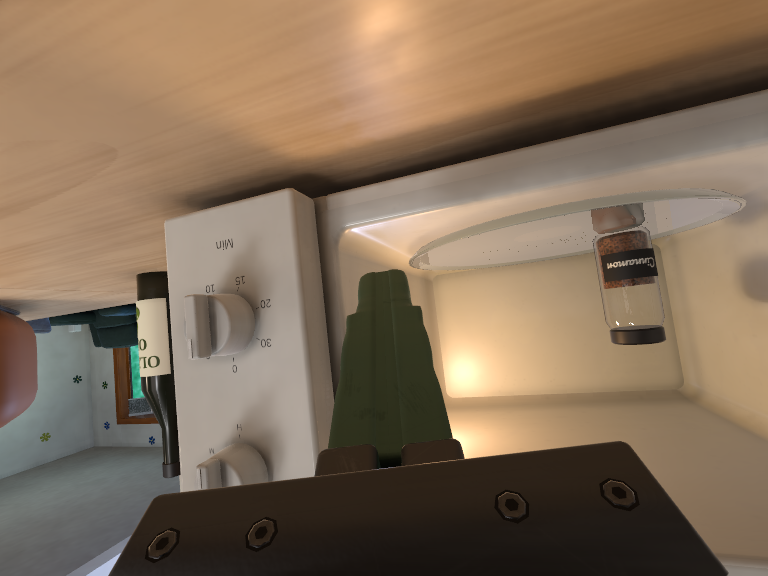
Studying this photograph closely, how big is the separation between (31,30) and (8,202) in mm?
186

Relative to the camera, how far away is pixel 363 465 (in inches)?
2.74

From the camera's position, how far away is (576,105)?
0.198 meters

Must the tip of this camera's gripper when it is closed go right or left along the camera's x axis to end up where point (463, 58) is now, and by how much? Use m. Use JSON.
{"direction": "right", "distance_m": 0.033}

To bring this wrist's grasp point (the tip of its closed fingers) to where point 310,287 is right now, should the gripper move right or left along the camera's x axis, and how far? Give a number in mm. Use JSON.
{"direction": "left", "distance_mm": 48}

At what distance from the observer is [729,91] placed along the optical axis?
0.202 meters

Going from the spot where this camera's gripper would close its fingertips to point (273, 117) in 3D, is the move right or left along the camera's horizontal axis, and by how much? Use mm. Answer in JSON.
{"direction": "left", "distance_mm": 55}

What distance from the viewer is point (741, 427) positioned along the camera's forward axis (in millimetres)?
323

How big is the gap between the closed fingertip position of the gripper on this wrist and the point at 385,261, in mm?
185

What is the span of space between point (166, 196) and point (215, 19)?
0.571 feet

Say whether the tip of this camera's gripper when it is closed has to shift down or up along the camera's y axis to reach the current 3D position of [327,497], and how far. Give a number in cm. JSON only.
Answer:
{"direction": "down", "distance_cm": 3.4}

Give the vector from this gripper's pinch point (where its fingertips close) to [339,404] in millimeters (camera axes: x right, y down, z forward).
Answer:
(-11, 30, -79)

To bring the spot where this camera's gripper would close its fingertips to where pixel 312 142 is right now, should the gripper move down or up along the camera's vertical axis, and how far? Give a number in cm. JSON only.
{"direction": "up", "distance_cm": 8.3}

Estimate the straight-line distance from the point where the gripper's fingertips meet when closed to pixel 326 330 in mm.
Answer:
93

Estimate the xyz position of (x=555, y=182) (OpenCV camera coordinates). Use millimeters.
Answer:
(100, -61, 208)

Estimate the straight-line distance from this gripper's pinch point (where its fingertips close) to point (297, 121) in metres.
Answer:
0.097

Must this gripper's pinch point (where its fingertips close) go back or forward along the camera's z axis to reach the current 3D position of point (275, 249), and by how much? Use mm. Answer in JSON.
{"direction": "forward", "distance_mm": 62}

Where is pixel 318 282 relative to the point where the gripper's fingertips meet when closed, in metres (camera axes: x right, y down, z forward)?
(-0.045, -0.003, 0.076)

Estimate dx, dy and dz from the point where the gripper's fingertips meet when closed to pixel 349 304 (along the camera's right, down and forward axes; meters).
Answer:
(-0.025, 0.012, 0.091)

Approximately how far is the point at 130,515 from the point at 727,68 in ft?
13.822
